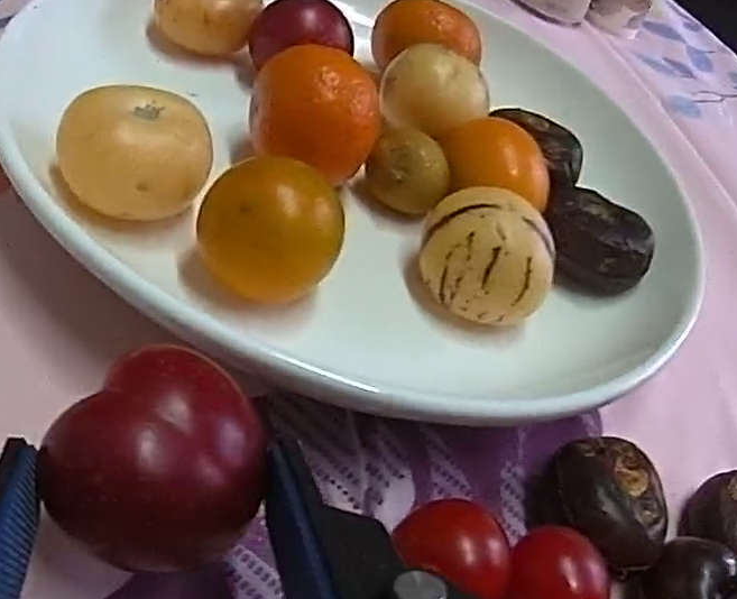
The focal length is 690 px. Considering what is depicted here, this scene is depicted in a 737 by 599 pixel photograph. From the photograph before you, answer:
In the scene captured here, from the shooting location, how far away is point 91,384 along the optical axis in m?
0.16

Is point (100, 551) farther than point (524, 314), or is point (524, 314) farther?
point (524, 314)

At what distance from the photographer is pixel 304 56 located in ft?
0.66

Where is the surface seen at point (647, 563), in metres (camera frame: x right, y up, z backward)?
(0.078, -0.067, -0.163)

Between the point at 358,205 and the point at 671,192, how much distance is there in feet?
0.43

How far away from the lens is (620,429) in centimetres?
21.2

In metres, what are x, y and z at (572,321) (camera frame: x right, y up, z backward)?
(0.068, -0.007, -0.220)

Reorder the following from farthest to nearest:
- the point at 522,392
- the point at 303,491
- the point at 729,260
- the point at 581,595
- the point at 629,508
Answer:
the point at 729,260 > the point at 522,392 > the point at 629,508 > the point at 581,595 > the point at 303,491

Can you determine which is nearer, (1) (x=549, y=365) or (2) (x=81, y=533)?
(2) (x=81, y=533)

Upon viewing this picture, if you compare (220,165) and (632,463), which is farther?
(220,165)

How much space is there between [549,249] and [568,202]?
43 mm

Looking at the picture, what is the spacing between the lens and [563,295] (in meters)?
0.23

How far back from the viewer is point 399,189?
0.22m

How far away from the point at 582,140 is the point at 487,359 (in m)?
0.14

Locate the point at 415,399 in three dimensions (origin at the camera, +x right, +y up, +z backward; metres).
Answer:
(0.010, -0.020, -0.142)

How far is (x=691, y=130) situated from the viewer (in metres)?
0.40

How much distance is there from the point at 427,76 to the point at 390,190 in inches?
1.94

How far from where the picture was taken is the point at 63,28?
0.723ft

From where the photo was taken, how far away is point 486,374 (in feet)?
0.64

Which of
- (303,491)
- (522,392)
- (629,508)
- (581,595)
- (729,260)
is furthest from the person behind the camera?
(729,260)

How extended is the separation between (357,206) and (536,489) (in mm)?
105

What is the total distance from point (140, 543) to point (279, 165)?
0.333 feet

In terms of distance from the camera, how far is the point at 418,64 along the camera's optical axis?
238mm
